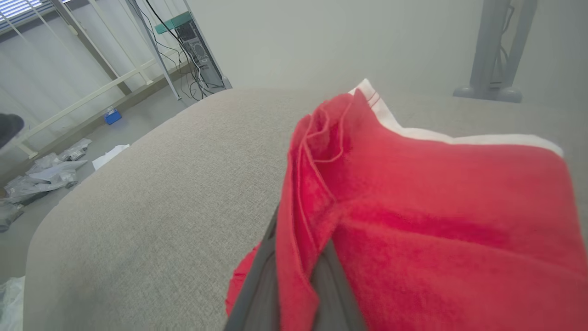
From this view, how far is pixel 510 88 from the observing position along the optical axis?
1.375 ft

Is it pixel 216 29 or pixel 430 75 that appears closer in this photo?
pixel 430 75

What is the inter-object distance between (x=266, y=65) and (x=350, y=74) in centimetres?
36.9

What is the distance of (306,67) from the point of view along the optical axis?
73.2cm

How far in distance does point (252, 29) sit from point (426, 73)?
60.0 centimetres

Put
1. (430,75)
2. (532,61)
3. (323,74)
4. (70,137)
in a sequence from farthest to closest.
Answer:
1. (70,137)
2. (323,74)
3. (430,75)
4. (532,61)

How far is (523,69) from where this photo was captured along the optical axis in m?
0.388

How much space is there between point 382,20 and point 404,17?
0.050 metres

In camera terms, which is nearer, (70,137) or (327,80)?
(327,80)

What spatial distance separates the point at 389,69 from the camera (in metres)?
0.551

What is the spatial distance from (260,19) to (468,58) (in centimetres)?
61.0

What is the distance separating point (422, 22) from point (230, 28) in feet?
2.292

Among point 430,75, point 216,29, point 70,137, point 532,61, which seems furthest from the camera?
point 70,137

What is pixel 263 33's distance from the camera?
0.758 meters

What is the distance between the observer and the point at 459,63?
0.447 meters

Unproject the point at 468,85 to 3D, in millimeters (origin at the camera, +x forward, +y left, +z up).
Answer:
(460, -362, 200)

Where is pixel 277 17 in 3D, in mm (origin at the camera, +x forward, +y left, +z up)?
(677, 52, 499)

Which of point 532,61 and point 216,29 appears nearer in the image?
point 532,61

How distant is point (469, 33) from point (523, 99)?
16.6 cm

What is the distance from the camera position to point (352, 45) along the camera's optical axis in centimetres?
57.5

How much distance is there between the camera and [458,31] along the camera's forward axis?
41.4cm

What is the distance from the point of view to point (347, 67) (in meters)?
0.629

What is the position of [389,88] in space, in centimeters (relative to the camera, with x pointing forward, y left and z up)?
(58.0, -24.5, 24.2)
